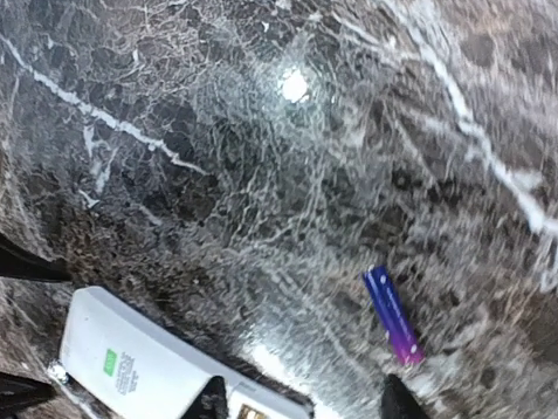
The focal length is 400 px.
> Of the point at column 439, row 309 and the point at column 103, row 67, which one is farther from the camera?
It's the point at column 103, row 67.
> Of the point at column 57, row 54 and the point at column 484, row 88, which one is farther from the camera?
It's the point at column 57, row 54.
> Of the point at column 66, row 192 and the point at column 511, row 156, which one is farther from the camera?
It's the point at column 66, row 192.
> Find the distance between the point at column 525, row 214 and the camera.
Its depth is about 141 mm.
